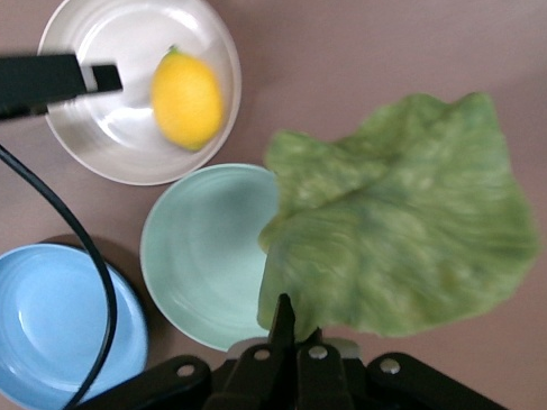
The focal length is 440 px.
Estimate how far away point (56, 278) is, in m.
0.459
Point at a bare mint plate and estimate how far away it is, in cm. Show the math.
Position in the image: (198, 256)
Opposite edges: (199, 342), (213, 165)
Size in the image = √((213 - 199)² + (342 - 165)²) = 178 px
Physical size ≈ 17.9 cm
Depth = focal length · physical size / size in the image = 440 · 17.9 / 178 = 44.2 cm
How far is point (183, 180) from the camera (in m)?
0.409
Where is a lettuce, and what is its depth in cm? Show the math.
Position in the image: (406, 222)
Opposite edges: (267, 255), (517, 185)
Size in the image = √((517 - 267)² + (255 - 185)²) = 260 px
Physical size ≈ 9.1 cm
Depth = focal length · physical size / size in the image = 440 · 9.1 / 260 = 15.4 cm
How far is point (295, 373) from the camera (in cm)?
10.8
